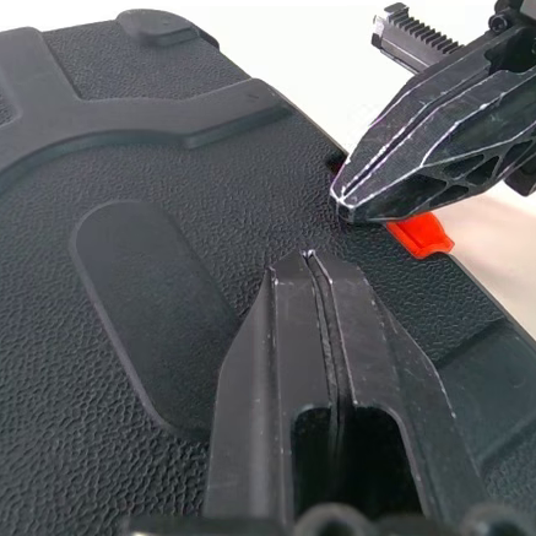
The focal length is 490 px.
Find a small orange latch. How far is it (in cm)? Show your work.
Location: (421, 232)
Edges: (415, 216), (425, 257)
Apparent size = √((425 - 415)² + (257 - 216)²) = 42 px
True size ≈ 1.1 cm
Distance from the camera = focal length · true size / apparent size = 490 · 1.1 / 42 = 12.8 cm
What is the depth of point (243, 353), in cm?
6.7
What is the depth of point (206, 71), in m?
0.15
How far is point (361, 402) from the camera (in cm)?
5.8
